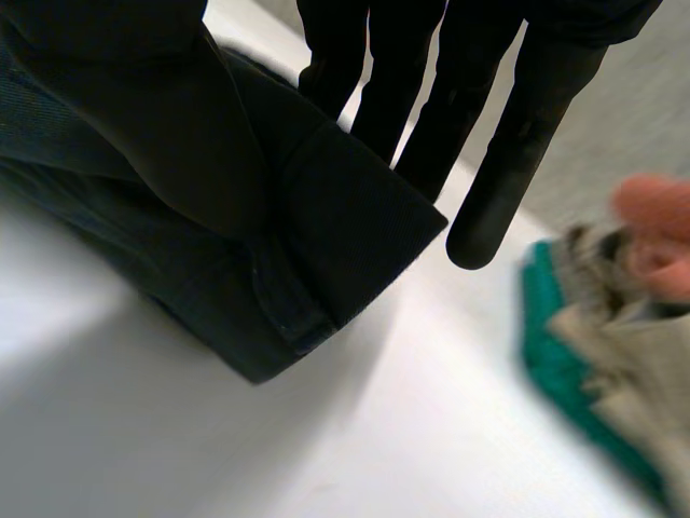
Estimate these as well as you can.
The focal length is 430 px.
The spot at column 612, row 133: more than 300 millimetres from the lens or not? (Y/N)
Y

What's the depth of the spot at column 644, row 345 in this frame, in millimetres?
I'd estimate 219 millimetres.

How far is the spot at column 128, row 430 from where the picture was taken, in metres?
Looks like 0.131 metres.

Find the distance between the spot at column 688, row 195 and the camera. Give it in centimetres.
27.6 centimetres.

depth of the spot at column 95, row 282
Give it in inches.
The spot at column 95, row 282 sits about 6.3 inches away.

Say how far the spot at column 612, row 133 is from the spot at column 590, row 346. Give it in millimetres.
450 millimetres

